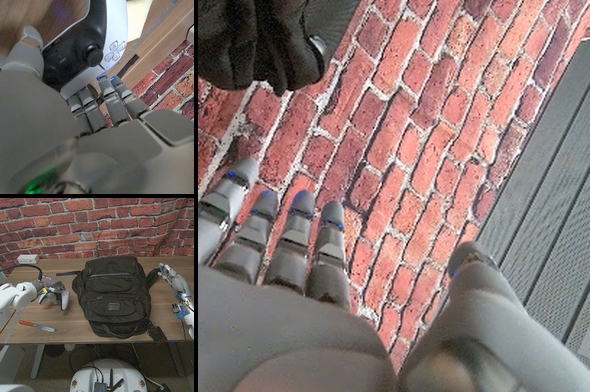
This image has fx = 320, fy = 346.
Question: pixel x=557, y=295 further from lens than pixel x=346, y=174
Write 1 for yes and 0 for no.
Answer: 1

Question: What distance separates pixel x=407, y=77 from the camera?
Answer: 79.1 cm

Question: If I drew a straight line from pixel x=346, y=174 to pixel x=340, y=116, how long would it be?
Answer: 11.7 cm

